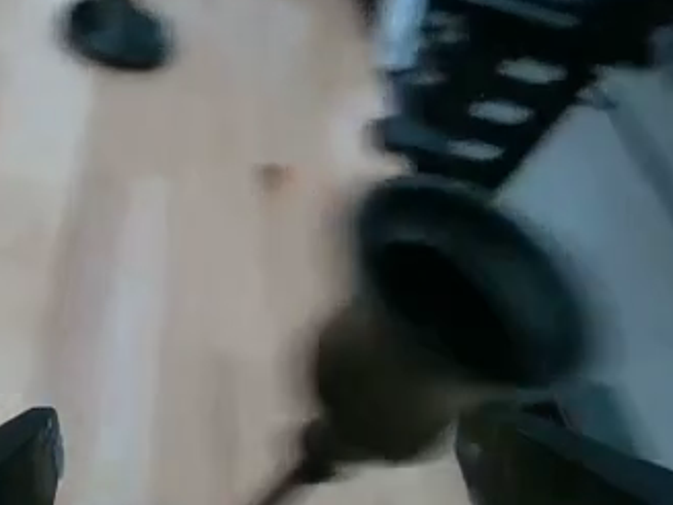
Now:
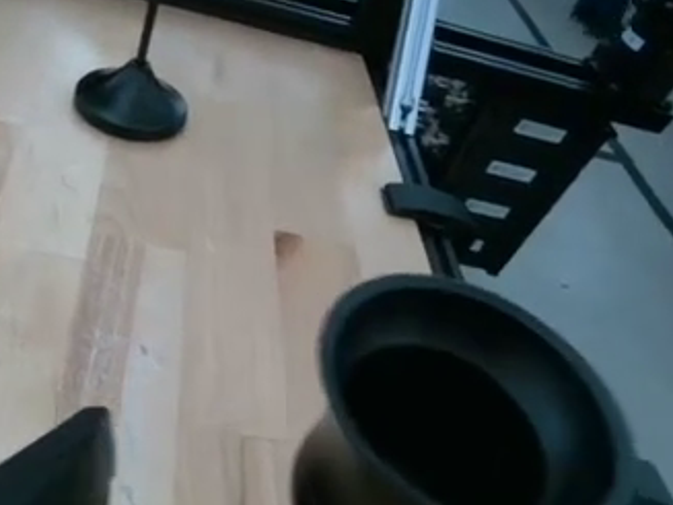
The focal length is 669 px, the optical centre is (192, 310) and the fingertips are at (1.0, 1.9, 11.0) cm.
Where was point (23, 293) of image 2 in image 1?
[8, 219]
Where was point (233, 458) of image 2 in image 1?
[212, 376]
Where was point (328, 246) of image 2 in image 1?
[315, 180]
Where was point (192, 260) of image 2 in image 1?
[178, 192]
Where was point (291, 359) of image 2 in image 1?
[273, 286]
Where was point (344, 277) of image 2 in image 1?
[330, 210]
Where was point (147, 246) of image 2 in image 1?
[132, 176]
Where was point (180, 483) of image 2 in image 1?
[160, 399]
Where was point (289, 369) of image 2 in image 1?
[271, 295]
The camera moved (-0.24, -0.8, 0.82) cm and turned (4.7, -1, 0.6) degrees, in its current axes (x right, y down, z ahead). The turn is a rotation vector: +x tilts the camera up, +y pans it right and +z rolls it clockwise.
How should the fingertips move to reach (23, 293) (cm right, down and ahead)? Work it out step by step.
In image 1: (8, 219)
Lens distortion: small, but the shift is too small to rely on once the turn is undone
Estimated depth: about 28.8 cm
Right of the camera = (x - centre x) * depth / focal length = (23 - 192) * 28.8 / 669 = -7.3 cm
Down from the camera = (y - centre y) * depth / focal length = (293 - 310) * 28.8 / 669 = -0.7 cm
From the fingertips = (right, down, depth) - fingertips = (-7.3, -0.7, 28.8) - (1.0, 1.9, 11.0) = (-8.3, -2.6, 17.8) cm
Would the fingertips close on that exact spot? no
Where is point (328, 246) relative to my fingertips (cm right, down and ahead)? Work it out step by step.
In image 1: (315, 180)
Lens distortion: small, but the shift is too small to rely on once the turn is undone
Estimated depth: about 36.3 cm
Right of the camera = (x - centre x) * depth / focal length = (328 - 192) * 36.3 / 669 = 7.4 cm
Down from the camera = (y - centre y) * depth / focal length = (246 - 310) * 36.3 / 669 = -3.5 cm
From the fingertips = (right, down, depth) - fingertips = (7.4, -3.5, 36.3) - (1.0, 1.9, 11.0) = (6.4, -5.4, 25.3) cm
Would the fingertips close on that exact spot? no
